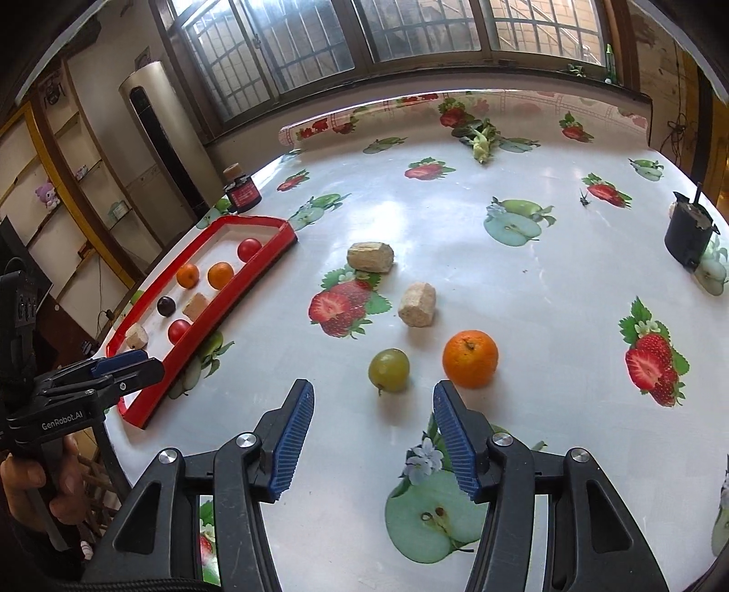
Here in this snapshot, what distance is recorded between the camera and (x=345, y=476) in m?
0.150

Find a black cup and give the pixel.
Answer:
[689,239]

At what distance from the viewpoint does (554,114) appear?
0.378m

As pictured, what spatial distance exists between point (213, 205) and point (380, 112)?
1761 millimetres

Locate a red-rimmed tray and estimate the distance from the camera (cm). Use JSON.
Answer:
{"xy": [235, 286], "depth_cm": 27.1}

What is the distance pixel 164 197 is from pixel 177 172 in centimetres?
34.1

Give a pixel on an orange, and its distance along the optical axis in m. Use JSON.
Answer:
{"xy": [470, 358], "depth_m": 0.151}

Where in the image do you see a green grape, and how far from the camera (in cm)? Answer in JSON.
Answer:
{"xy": [388, 370], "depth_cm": 16.7}

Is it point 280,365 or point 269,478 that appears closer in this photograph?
point 269,478

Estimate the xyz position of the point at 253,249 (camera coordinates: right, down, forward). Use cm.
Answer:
(-14.2, -7.6, 30.9)

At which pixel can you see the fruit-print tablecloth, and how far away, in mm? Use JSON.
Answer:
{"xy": [455, 218], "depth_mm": 277}

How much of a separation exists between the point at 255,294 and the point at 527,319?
264 millimetres

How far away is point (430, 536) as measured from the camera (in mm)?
115

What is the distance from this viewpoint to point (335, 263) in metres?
0.279

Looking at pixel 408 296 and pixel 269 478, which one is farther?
pixel 408 296

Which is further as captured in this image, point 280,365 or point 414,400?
point 280,365

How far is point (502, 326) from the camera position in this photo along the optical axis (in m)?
0.186

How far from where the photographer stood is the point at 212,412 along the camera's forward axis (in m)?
0.203

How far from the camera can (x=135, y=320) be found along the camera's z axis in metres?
0.325

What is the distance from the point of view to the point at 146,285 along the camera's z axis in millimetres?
384

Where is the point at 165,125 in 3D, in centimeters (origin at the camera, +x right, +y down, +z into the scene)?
(-138.2, -125.8, 116.5)

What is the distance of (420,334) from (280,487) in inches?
5.97
